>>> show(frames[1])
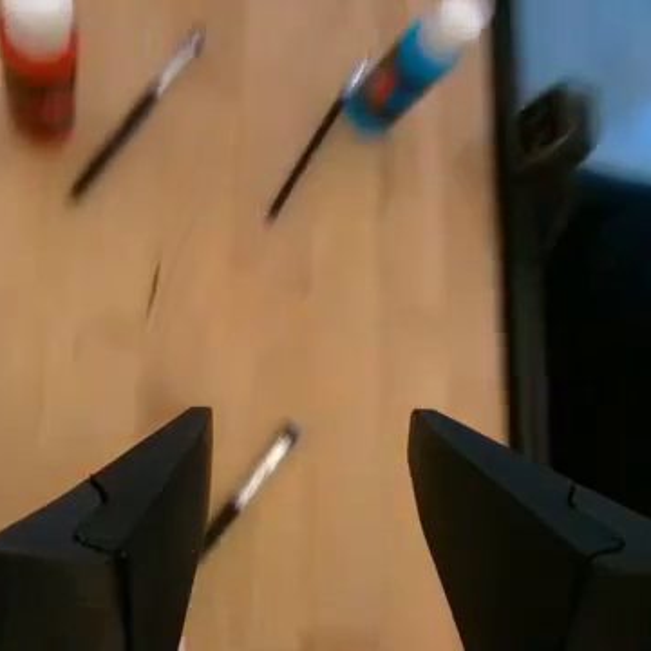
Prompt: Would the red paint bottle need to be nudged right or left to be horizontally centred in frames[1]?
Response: right

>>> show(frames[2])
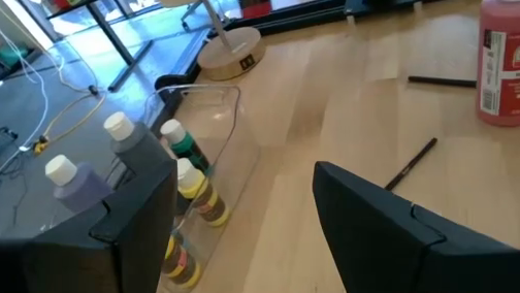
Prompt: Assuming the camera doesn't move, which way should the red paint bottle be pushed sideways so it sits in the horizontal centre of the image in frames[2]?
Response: left

